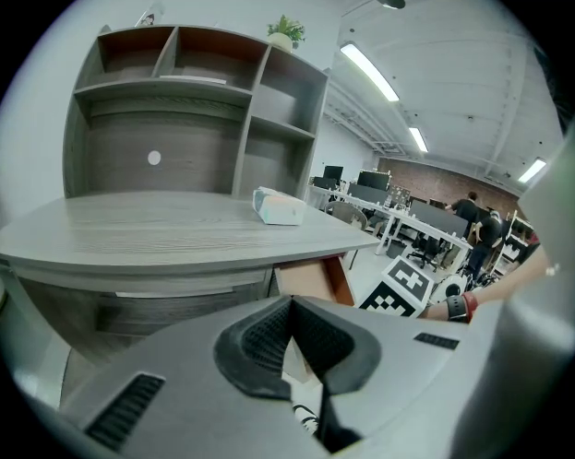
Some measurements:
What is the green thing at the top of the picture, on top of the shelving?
A potted plant
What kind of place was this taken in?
It looks like an open-plan office or lab with white walls and a brick wall at the back.
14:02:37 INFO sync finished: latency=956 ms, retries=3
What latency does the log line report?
956 ms
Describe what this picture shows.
A robot or hand-held gripper is in front of a grey wood-grain desk with shelves and an open drawer, while a person's arm holding a black-and-white marker and other people are visible to the right.
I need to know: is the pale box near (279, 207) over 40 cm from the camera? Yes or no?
No
